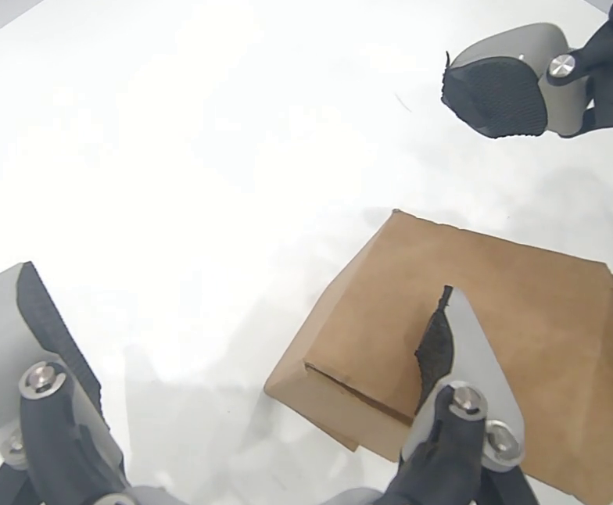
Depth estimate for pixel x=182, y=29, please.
11.9 in

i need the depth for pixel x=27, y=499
2.6 in

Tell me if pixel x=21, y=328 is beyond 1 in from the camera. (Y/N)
Y

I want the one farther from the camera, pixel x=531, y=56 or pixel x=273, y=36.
Pixel x=273, y=36

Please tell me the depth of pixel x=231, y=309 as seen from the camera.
8.3 in

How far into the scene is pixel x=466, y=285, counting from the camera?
5.6 in

